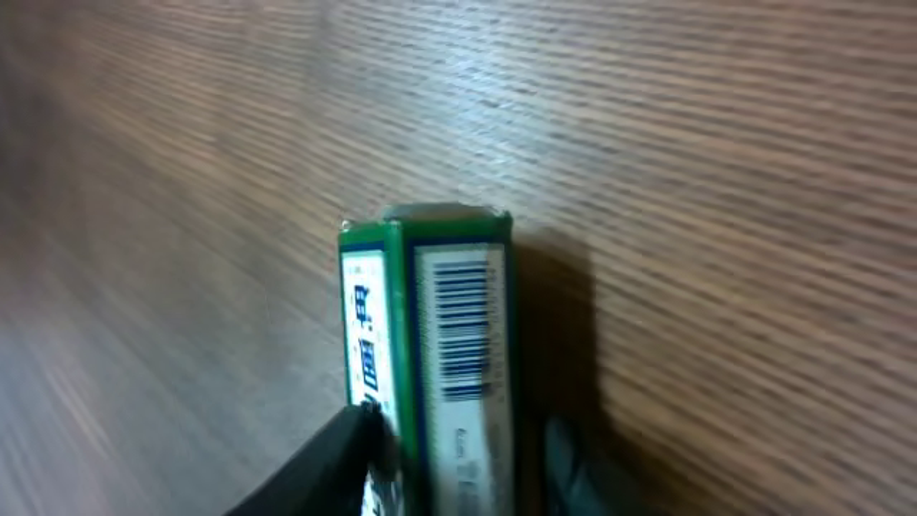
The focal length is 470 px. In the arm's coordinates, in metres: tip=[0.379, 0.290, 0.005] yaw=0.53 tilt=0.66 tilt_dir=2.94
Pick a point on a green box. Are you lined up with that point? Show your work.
Green box: pixel (431, 360)
Where the gripper would land, going straight down: (452, 427)
Gap right in the image ≈ 0.006 m (measured in the arm's xy plane; from this camera angle, the point appears left of the landing spot)
Gap up in the image ≈ 0.018 m
Image right, in the arm's axes = (cos(yaw), sin(yaw)) = (cos(0.53), sin(0.53)) = (0.863, 0.506)
Image up, in the arm's axes = (-sin(yaw), cos(yaw)) = (-0.506, 0.863)
Move = gap right × image right + gap up × image up = 0.006 × (0.863, 0.506) + 0.018 × (-0.506, 0.863) = (-0.004, 0.019) m
Target = tip + move = (0.379, 0.290) + (-0.004, 0.019) = (0.375, 0.309) m
Length of the move = √((-0.004)² + 0.019²) = 0.019 m
Lined up (within 0.02 m)? 0.019 < 0.02, so yes
